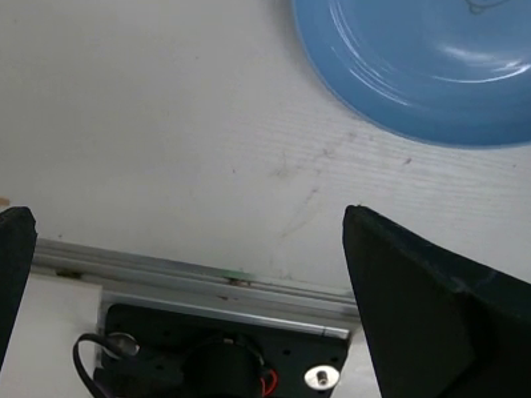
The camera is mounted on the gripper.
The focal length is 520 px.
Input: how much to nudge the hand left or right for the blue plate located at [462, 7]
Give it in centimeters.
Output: right by 16
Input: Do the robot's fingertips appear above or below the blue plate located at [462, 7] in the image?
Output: below
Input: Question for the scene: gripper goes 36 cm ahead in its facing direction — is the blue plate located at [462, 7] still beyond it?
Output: no
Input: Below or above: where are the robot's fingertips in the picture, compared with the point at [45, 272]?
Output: above
